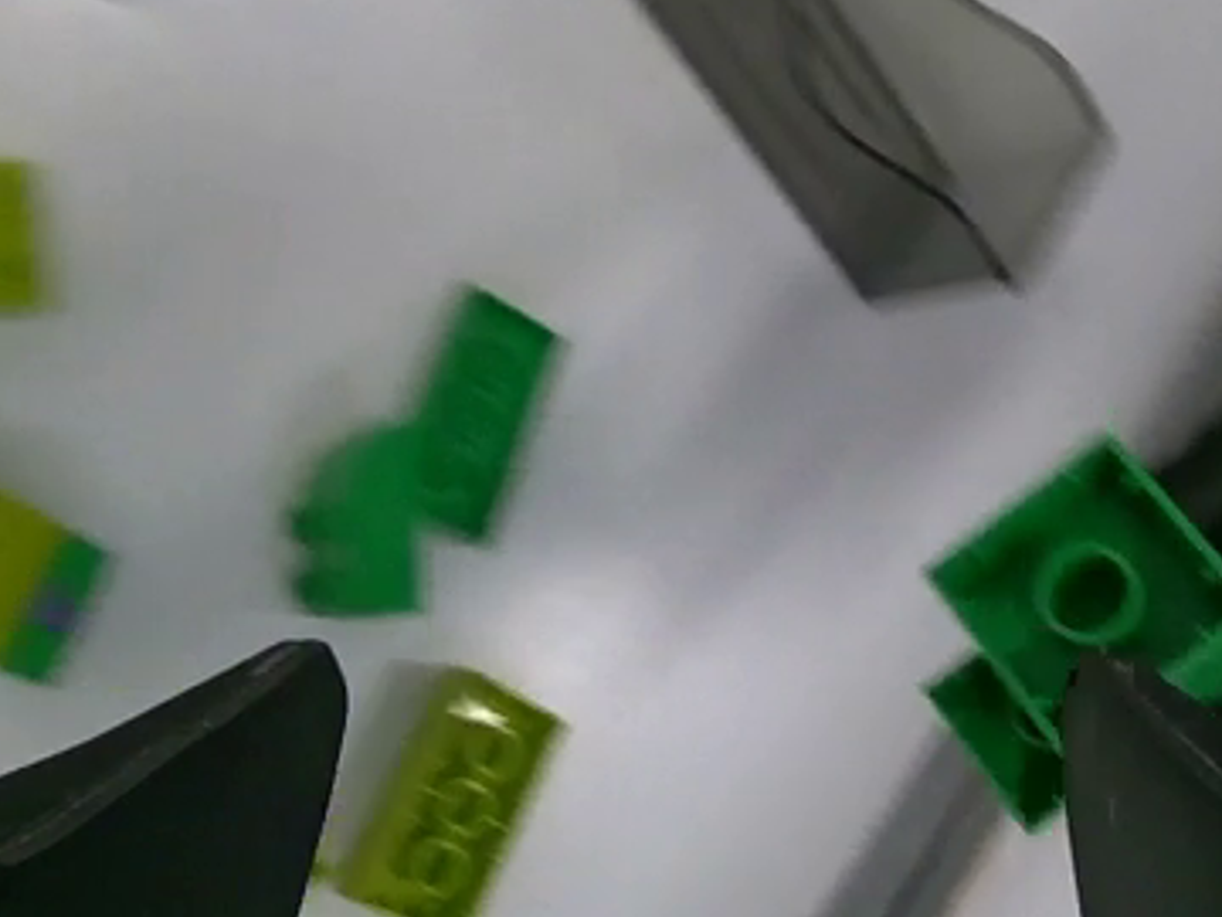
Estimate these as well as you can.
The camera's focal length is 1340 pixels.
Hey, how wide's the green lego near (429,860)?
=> Around 0.03 m, I'd say.
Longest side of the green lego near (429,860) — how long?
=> Somewhere around 0.06 m.
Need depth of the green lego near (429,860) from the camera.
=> Roughly 0.34 m.
